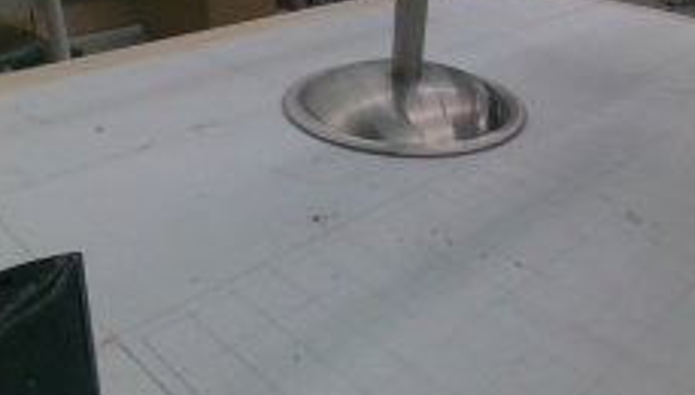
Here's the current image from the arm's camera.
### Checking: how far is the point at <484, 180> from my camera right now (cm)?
Estimated at 33.8 centimeters.

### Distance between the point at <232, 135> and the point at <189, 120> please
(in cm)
Close to 3.5 centimeters.

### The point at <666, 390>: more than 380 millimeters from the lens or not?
Nope.

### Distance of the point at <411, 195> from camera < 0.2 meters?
Nope.

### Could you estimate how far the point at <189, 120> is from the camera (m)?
It's 0.391 meters away.

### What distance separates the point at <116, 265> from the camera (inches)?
Its depth is about 10.3 inches.

